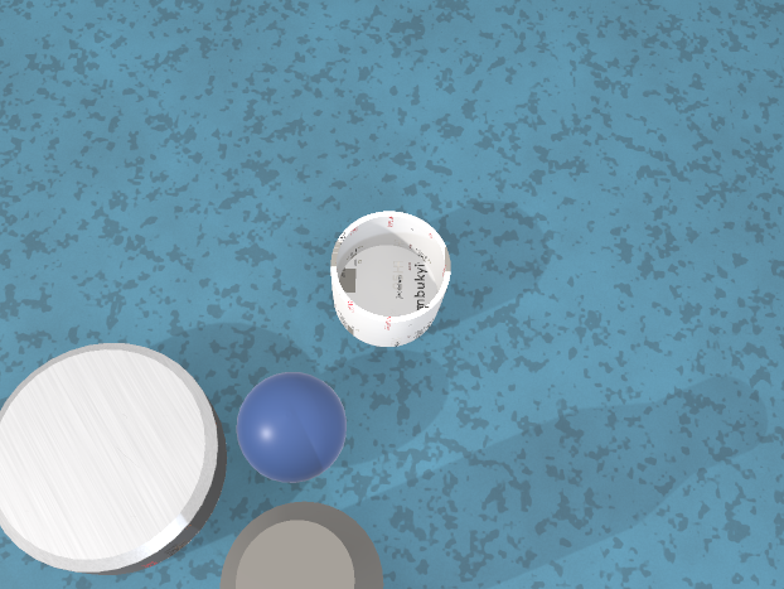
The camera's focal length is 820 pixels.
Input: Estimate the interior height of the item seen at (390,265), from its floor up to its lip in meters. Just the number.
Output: 0.028
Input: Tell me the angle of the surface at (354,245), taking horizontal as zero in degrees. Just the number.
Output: 89
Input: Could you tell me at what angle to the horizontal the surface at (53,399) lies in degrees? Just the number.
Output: 0
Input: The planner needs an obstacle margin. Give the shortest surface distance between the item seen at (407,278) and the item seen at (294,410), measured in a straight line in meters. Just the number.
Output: 0.028
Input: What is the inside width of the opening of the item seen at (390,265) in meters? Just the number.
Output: 0.044
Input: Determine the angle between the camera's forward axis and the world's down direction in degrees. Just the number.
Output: 21
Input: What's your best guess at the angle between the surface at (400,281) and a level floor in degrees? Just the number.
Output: 0
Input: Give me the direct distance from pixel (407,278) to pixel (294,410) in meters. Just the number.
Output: 0.088
